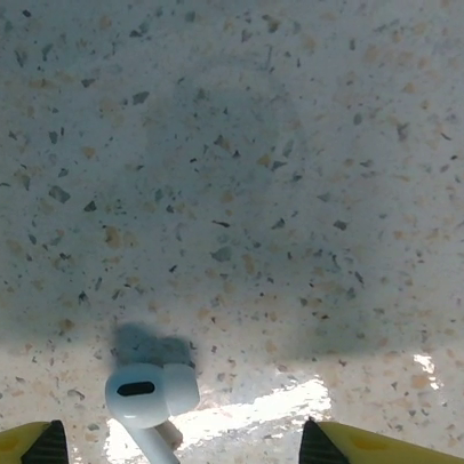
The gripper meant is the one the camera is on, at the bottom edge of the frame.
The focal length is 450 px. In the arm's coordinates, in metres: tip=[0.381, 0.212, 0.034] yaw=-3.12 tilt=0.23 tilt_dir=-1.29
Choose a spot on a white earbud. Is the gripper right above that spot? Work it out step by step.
White earbud: pixel (145, 393)
Where the gripper would land: (186, 412)
Gap right in the picture ~ -0.009 m
Gap up in the picture ~ 0.006 m
Picture right, in the arm's axes = (cos(yaw), sin(yaw)) = (cos(-3.12), sin(-3.12)) = (-1.000, -0.022)
Picture up, in the arm's axes = (-sin(yaw), cos(yaw)) = (0.022, -1.000)
Move = gap right * picture right + gap up * picture up = -0.009 * (-1.000, -0.022) + 0.006 * (0.022, -1.000) = (0.009, -0.006) m
New position = tip + move = (0.381, 0.212) + (0.009, -0.006) = (0.390, 0.206) m
Length of the move = sqrt(0.009**2 + (-0.006)**2) = 0.011 m
Lined up (within 0.02 m)? 0.011 < 0.02, so yes
